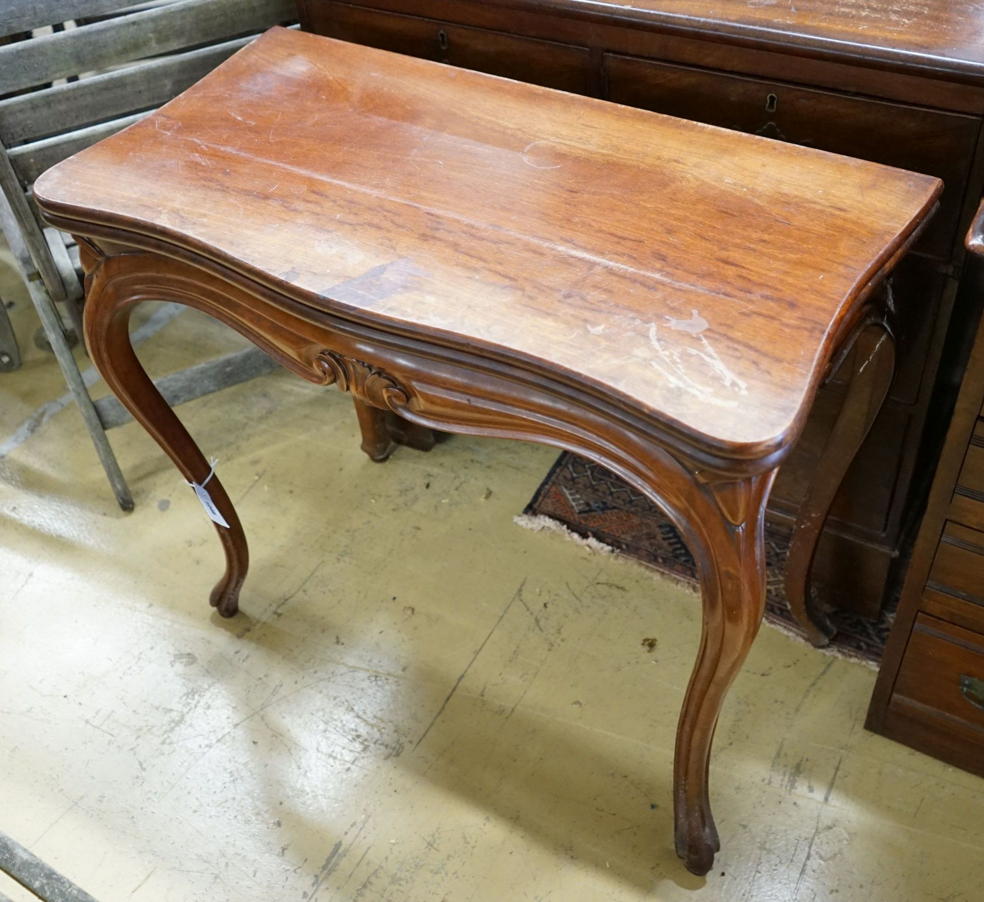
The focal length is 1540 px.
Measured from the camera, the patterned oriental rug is 2.1 meters away.
